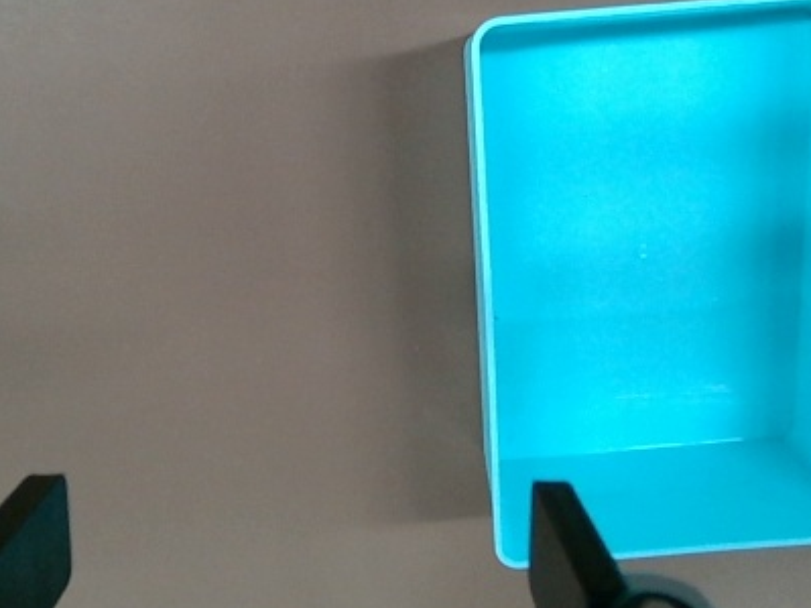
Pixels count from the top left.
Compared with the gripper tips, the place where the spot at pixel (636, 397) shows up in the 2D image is higher.
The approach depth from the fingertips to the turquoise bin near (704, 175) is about 14.0 inches.
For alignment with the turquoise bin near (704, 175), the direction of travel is right.
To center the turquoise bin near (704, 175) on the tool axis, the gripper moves 9.5 inches to the right and 1.6 inches up.
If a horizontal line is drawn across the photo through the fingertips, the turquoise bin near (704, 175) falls above it.
